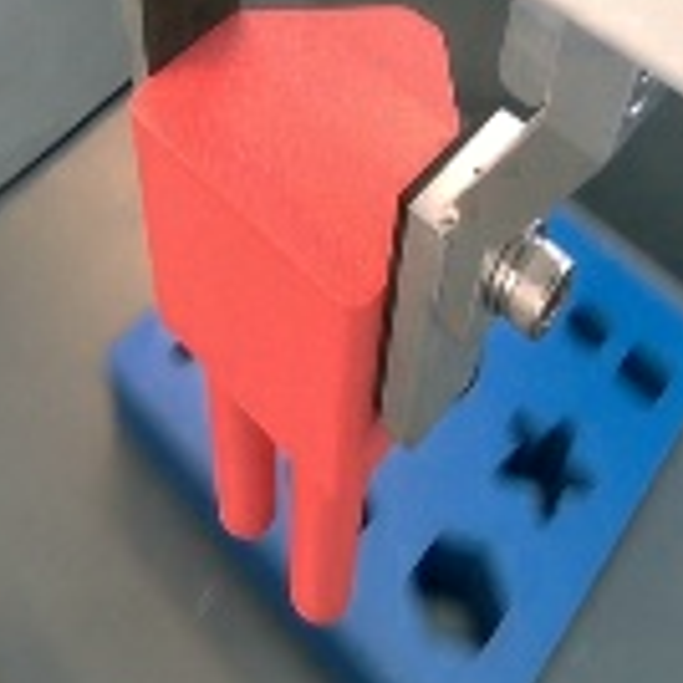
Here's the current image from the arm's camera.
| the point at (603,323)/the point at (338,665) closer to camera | the point at (338,665) |
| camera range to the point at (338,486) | 14.6 centimeters |
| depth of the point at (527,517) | 37.5 centimeters |
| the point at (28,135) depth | 50.9 centimeters |
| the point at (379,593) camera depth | 35.0 centimeters |
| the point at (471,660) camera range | 34.0 centimeters |
